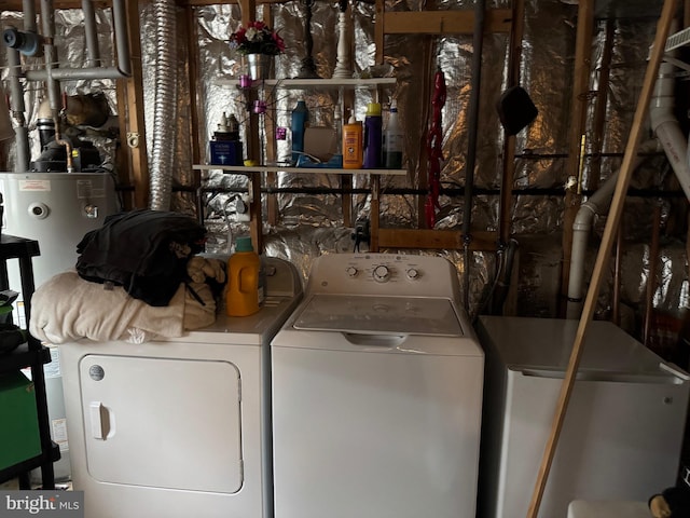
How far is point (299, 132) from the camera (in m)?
2.111
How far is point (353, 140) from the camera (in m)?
1.979
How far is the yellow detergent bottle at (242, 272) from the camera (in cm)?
166.8
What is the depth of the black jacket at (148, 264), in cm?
152.2
